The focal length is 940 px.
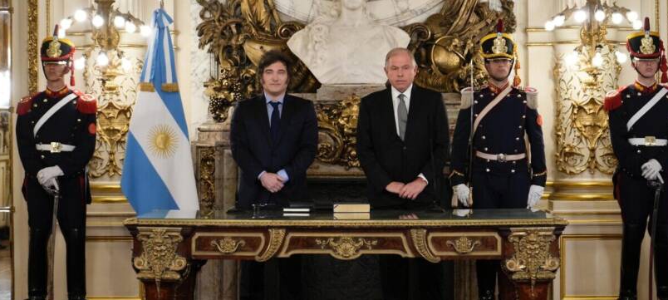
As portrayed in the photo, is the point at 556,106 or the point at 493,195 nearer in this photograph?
the point at 493,195

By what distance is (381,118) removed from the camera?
4907mm

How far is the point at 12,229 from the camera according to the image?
20.6ft

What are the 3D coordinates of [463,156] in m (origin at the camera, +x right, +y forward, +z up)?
(0.73, 5.31, -0.04)

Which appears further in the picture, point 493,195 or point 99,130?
point 99,130

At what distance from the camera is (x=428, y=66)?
251 inches

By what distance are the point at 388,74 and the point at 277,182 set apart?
0.80 meters

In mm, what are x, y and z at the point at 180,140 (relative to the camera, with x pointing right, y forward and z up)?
(-973, 5947, 58)

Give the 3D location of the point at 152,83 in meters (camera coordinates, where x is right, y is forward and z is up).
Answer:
(-1.14, 5.89, 0.42)

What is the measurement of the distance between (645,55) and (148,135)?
3.05 metres

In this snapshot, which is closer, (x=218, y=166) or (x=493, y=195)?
(x=493, y=195)

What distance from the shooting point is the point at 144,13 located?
6374 millimetres

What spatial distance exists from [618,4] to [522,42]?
2.20ft

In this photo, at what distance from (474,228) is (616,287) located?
2.45m

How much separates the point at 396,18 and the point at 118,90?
76.1 inches

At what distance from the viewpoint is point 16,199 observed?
6259mm

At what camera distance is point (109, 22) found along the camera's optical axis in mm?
6025

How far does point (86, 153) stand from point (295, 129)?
1.43 meters

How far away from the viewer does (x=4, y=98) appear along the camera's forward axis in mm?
6307

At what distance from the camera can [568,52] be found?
20.3ft

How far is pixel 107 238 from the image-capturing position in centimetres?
622
